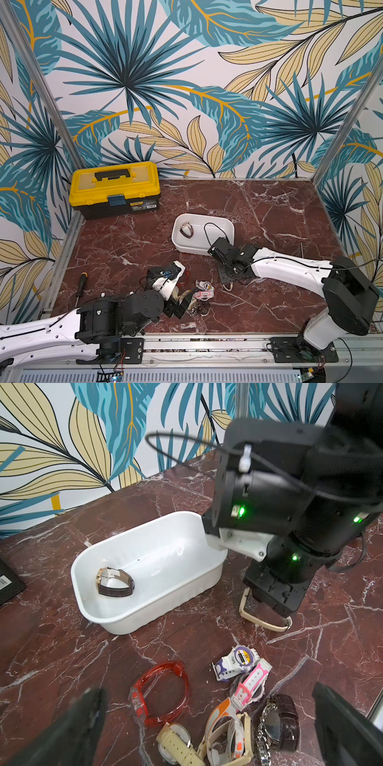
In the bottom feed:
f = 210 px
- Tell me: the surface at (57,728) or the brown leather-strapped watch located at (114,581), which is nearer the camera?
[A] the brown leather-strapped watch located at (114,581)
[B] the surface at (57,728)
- [B] the surface at (57,728)
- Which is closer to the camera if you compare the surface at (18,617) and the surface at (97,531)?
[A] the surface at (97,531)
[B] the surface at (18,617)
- [B] the surface at (18,617)
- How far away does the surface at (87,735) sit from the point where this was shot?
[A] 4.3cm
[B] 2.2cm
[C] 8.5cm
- [C] 8.5cm
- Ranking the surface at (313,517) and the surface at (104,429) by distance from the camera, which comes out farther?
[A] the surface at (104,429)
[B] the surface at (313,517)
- [A] the surface at (104,429)
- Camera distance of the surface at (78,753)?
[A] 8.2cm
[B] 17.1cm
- [A] 8.2cm
